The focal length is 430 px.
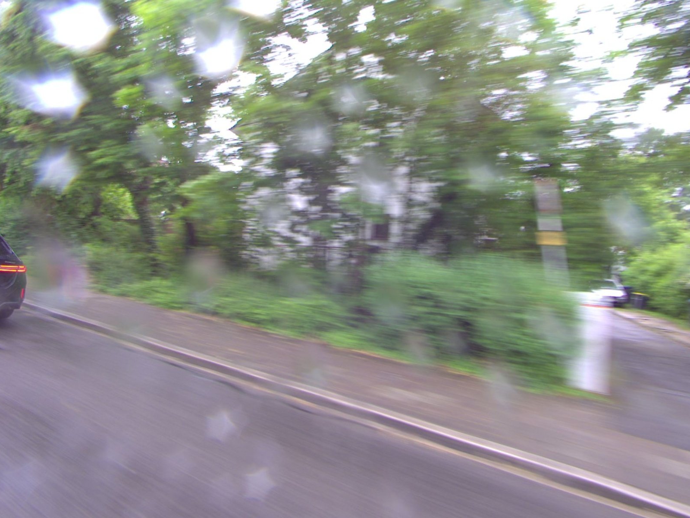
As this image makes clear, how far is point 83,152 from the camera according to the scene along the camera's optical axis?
1050 centimetres

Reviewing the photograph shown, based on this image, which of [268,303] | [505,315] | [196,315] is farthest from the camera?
[196,315]

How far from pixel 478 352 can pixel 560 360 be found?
5.10 ft

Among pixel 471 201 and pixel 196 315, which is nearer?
pixel 471 201

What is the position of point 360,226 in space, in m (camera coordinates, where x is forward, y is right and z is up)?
(9.55, 0.34, 0.70)

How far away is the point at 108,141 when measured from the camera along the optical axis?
9201mm

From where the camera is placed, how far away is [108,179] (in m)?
10.2

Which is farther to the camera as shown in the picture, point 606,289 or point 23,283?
point 606,289

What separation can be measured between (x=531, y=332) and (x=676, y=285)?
16.9 meters

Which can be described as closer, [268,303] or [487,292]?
[487,292]

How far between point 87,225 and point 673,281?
980 inches

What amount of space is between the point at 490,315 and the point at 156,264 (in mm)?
12064

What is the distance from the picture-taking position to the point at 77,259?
473 inches

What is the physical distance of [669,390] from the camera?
740cm

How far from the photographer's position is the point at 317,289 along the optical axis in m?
9.19

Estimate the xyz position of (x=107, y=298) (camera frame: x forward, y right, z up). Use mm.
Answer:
(10563, -5901, -948)

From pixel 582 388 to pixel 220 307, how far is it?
6943mm

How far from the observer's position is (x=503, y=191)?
7.44 meters

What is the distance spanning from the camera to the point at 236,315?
29.5 feet

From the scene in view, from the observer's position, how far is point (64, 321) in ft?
26.0

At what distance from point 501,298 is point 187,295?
6662 mm

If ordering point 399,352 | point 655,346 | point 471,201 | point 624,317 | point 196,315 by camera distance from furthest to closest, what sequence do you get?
point 624,317 > point 655,346 > point 196,315 > point 471,201 > point 399,352

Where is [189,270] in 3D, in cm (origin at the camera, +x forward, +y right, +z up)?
(1339, -491, -35)
